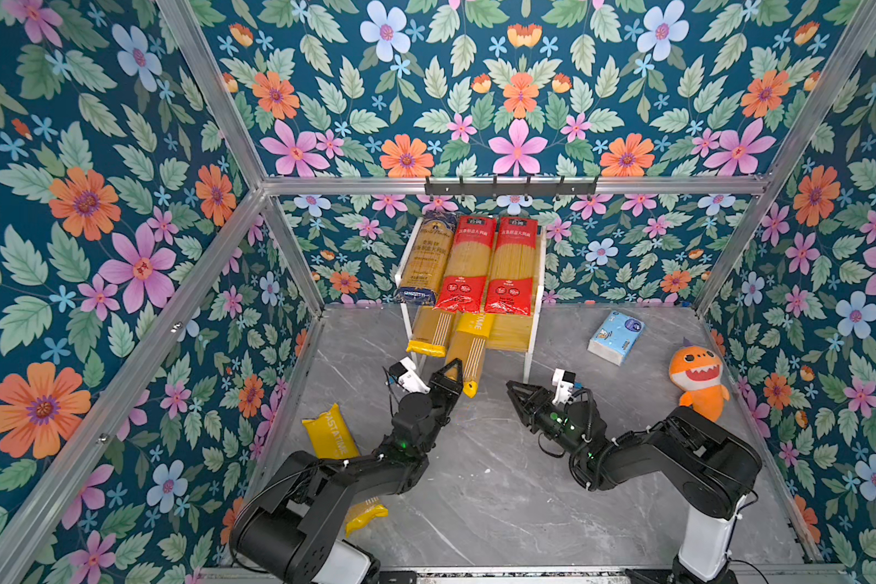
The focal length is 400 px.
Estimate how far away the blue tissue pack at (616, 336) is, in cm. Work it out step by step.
Physical size ≈ 10.3 cm
Opposite edges: (599, 326), (633, 347)
Size in the image = √((633 - 599)² + (347 - 326)²) = 40 px
Distance = focal length × physical size / size in the image = 400 × 10.3 / 40 = 103.0 cm
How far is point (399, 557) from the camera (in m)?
0.805
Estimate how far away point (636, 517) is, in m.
0.847
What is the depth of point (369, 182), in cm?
95.8
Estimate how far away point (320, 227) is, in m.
1.059
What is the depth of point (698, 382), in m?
0.979
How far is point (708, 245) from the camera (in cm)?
110.1
